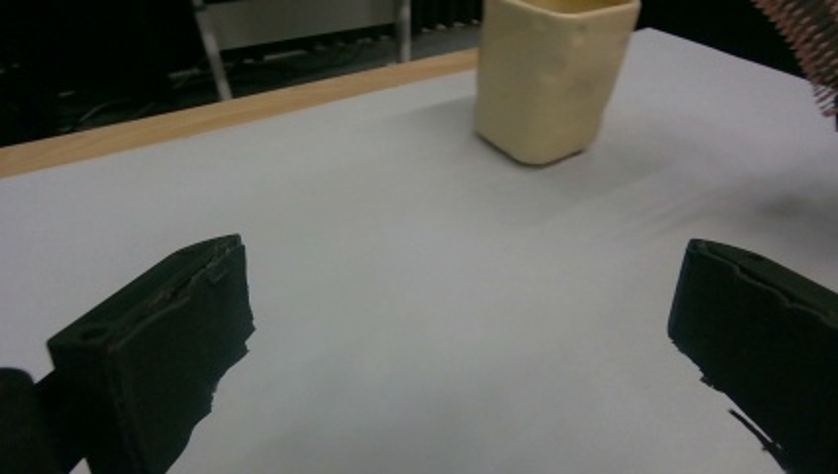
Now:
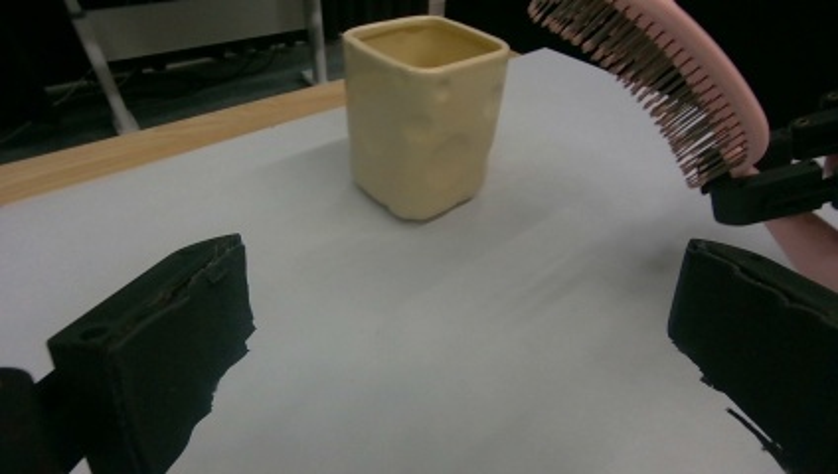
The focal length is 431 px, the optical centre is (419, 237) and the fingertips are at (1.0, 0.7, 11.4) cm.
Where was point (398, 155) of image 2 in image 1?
[528, 98]
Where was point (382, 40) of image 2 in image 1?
out of view
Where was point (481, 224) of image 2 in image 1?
[595, 171]
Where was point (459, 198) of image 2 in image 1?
[574, 148]
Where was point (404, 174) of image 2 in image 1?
[531, 117]
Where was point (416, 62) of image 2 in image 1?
[557, 9]
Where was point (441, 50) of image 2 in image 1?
[576, 3]
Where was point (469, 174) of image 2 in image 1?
[588, 124]
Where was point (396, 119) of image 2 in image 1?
[532, 63]
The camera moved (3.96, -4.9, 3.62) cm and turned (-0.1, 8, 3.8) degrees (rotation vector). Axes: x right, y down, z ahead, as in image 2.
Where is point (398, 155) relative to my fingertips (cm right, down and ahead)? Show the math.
Match in image 1: (528, 98)
Lens distortion: small
Without the rotation = (528, 98) rotated by (0.1, -8, -3.8) degrees = (457, 96)
Disparity in x = 457 - 398 = 59 px
Pixels from centre = 457 - 419 = 38 px
Depth = (focal length * move right - pixels from centre * move ahead) / disparity = (431 * 3.96 - 38 * 3.62) / 59 = (1706.76 - 137.56) / 59 = 1569.2 / 59 = 26.6 cm
Right of the camera = (x - centre x) * depth / focal length = (398 - 419) * 26.6 / 431 = -1.3 cm
Down from the camera = (y - centre y) * depth / focal length = (155 - 237) * 26.6 / 431 = -5.1 cm
From the fingertips = (right, down, depth) - fingertips = (-1.3, -5.1, 26.6) - (1.0, 0.7, 11.4) = (-2.3, -5.8, 15.2) cm
If I closed now, would that point be between the fingertips? no
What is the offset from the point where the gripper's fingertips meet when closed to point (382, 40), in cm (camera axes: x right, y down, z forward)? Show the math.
Match in image 1: out of view, so can't triangulate
Depth by eye: about 28.5 cm
Right of the camera: about -2.4 cm
Down from the camera: about -13.2 cm
From the fingertips = (right, down, depth) - fingertips = (-2.4, -13.2, 28.5) - (1.0, 0.7, 11.4) = (-3.4, -13.9, 17.1) cm
If I closed now, would that point be between the fingertips? no
